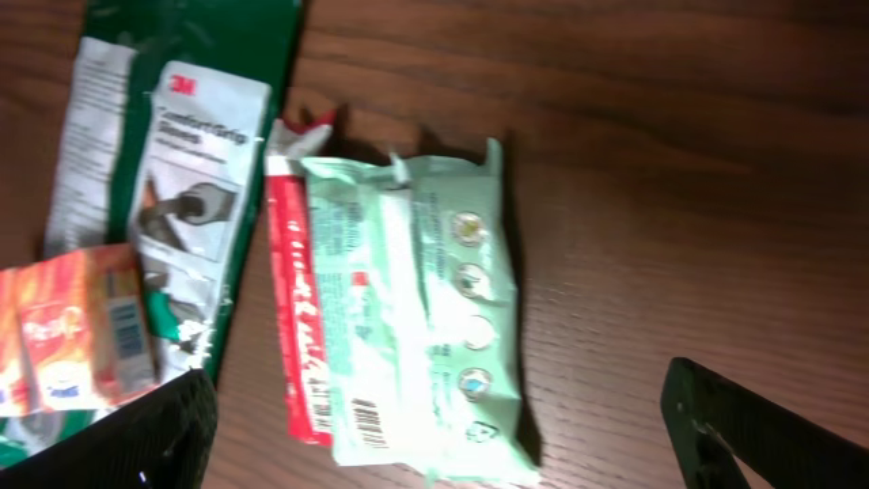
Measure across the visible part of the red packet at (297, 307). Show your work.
True size: about 14.1 cm
Edge pixels: (296, 437), (299, 126)
Apparent size = sqrt((299 - 296)^2 + (437 - 126)^2) = 311 px
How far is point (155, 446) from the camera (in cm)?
7.5
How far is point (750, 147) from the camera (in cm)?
14.3
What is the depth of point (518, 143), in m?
0.168
